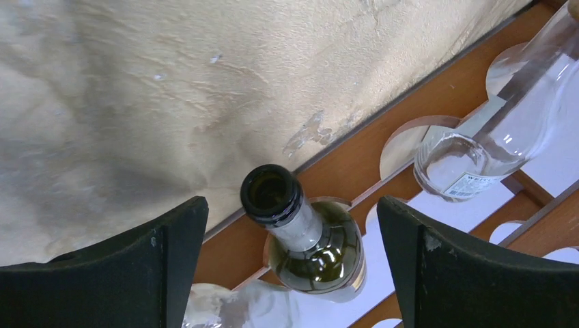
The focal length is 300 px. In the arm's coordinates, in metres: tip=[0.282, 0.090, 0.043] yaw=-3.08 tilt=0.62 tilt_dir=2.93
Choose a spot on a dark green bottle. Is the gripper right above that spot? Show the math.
Dark green bottle: pixel (316, 252)
Spot straight below the gripper: (291, 199)
Gap right in the image ~ 0.005 m
Gap up in the image ~ -0.057 m
Image right, in the arm's axes = (cos(yaw), sin(yaw)) = (cos(-3.08), sin(-3.08)) = (-0.998, -0.062)
Image up, in the arm's axes = (-sin(yaw), cos(yaw)) = (0.062, -0.998)
Move = gap right * image right + gap up * image up = 0.005 * (-0.998, -0.062) + (-0.057) * (0.062, -0.998) = (-0.009, 0.057) m
Target = tip + move = (0.282, 0.090) + (-0.009, 0.057) = (0.273, 0.147) m
Length of the move = sqrt((-0.009)**2 + 0.057**2) = 0.058 m
Lined up (within 0.02 m)? 0.058 >= 0.02, so no
